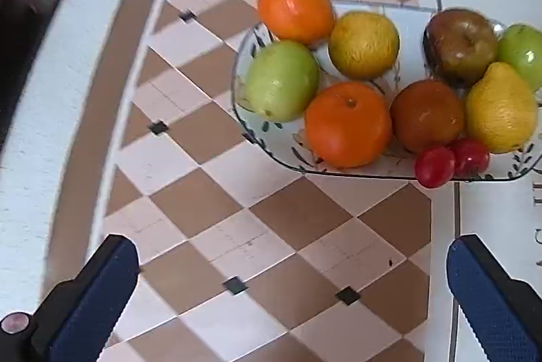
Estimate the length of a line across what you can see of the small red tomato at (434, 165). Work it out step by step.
Physical size ≈ 2.8 cm
Edges: (434, 146), (434, 187)
Size in the image = 187 - 146 = 41 px
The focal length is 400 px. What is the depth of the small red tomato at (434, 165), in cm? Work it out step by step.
Depth = focal length · physical size / size in the image = 400 · 2.8 / 41 = 27.3 cm
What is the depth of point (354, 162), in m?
0.274
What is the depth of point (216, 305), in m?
0.272
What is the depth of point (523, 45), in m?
0.281
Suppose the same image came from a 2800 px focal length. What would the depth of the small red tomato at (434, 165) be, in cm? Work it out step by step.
Depth = focal length · physical size / size in the image = 2800 · 2.8 / 41 = 191.2 cm
